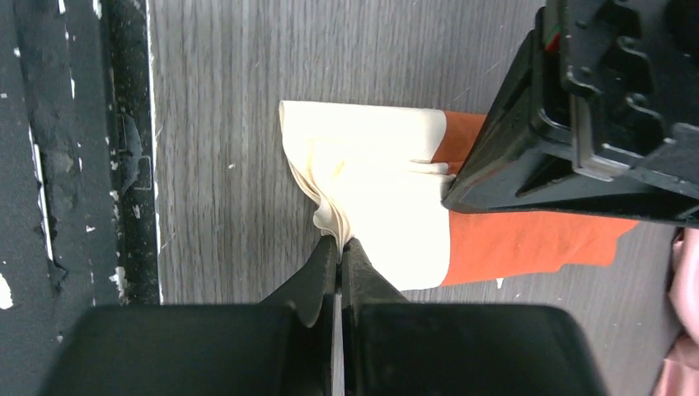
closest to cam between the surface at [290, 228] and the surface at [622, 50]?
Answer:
the surface at [622, 50]
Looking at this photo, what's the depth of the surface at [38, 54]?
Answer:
9.6 cm
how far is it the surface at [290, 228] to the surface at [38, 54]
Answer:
9.4 cm
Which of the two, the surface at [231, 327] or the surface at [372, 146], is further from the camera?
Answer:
the surface at [372, 146]
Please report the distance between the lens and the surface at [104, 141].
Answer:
10.8 cm
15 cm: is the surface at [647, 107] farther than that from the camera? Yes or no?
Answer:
no
